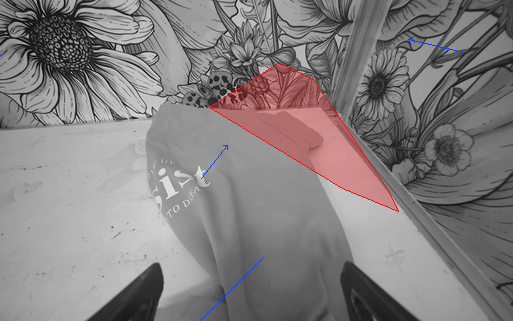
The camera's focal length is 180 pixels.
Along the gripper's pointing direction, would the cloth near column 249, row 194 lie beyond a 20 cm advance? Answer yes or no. No.
